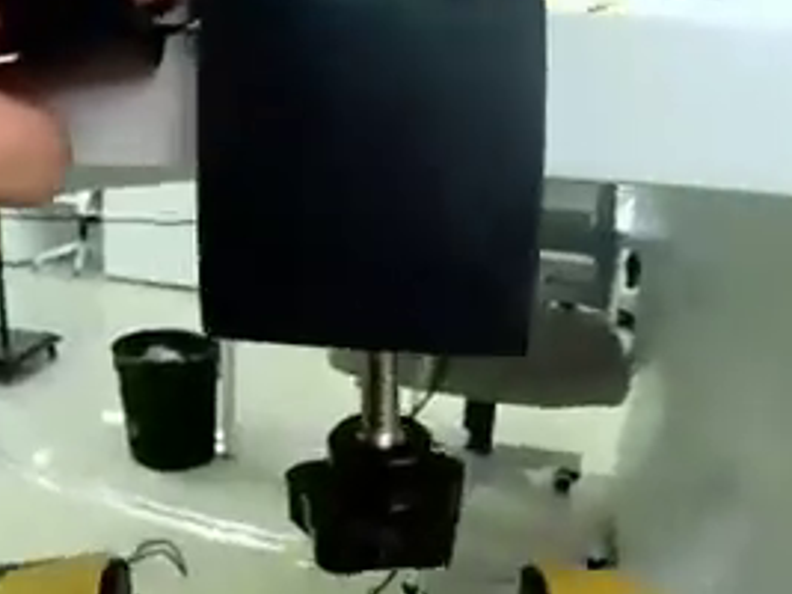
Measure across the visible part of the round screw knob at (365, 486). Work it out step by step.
Actual size ≈ 3.0 cm
Opposite edges: (301, 528), (433, 442)
Apparent size = √((433 - 301)² + (528 - 442)²) = 158 px
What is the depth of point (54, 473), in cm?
129.4
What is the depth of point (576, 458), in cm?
135.2
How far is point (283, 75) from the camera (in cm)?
8.5
